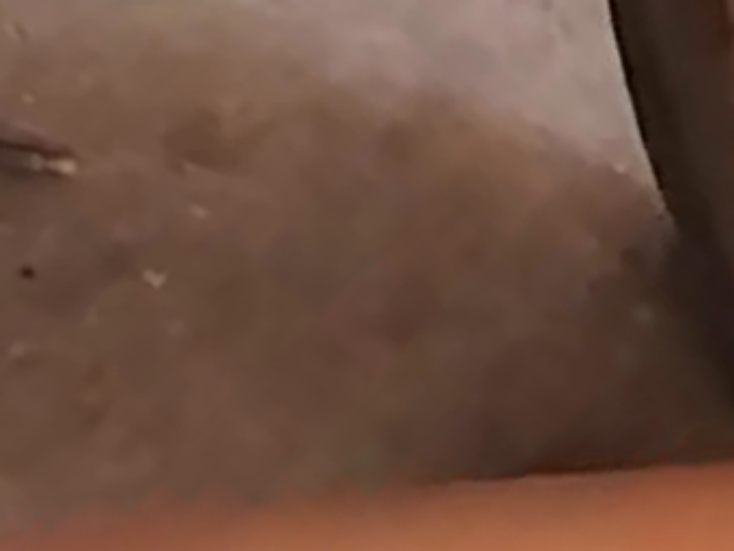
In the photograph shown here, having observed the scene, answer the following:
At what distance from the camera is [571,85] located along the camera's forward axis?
57.4 centimetres

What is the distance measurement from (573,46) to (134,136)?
0.505ft

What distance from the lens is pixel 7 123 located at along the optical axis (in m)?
0.571

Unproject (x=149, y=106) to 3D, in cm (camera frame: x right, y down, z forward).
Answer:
(-7.4, -5.7, 57.6)

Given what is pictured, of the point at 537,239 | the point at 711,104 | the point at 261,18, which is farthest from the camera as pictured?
the point at 261,18

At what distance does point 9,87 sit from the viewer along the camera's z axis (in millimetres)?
583

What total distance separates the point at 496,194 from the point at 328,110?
67 millimetres

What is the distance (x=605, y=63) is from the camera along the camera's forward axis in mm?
579

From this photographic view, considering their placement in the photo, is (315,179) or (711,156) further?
(315,179)

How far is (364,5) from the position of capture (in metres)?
0.601

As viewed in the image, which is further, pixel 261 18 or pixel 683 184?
pixel 261 18

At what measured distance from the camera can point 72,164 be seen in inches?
21.96

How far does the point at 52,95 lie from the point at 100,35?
33 millimetres

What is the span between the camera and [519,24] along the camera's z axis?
0.591m

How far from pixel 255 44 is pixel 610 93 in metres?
0.125

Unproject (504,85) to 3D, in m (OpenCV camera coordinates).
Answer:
(0.047, -0.065, 0.575)

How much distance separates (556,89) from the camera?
1.882 ft

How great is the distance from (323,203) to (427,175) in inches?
1.39

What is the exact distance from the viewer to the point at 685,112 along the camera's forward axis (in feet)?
1.498

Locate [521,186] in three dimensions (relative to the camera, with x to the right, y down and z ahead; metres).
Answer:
(0.051, -0.029, 0.549)

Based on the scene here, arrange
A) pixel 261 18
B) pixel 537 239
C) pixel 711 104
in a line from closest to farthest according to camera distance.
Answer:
pixel 711 104 → pixel 537 239 → pixel 261 18

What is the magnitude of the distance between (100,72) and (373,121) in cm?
9.8

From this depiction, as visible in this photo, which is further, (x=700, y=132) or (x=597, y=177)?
(x=597, y=177)
